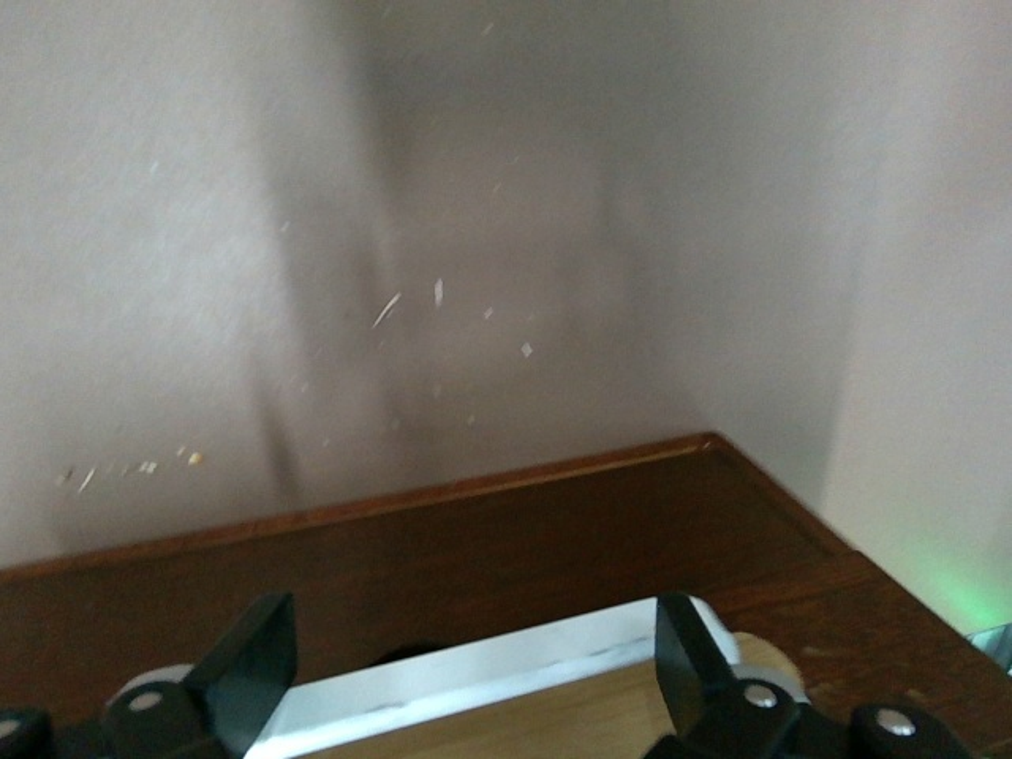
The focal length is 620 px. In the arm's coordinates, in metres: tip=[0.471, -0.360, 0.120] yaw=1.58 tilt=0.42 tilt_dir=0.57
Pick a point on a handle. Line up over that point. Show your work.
Handle: at (539, 653)
Spot straight below the gripper: (419, 404)
Offset right in the picture ≈ 0.016 m
Offset up in the picture ≈ -0.008 m
Picture right, in the arm's axes = (cos(yaw), sin(yaw)) = (cos(1.58), sin(1.58)) = (-0.009, 1.000)
Picture up, in the arm's axes = (-sin(yaw), cos(yaw)) = (-1.000, -0.009)
Move = offset right × picture right + offset up × picture up = 0.016 × (-0.009, 1.000) + (-0.008) × (-1.000, -0.009) = (0.008, 0.016) m
Target = tip + move = (0.471, -0.360) + (0.008, 0.016) = (0.479, -0.344) m
Length of the move = √(0.008² + 0.016²) = 0.018 m
Lined up already (within 0.02 m)? 0.018 < 0.02, so yes
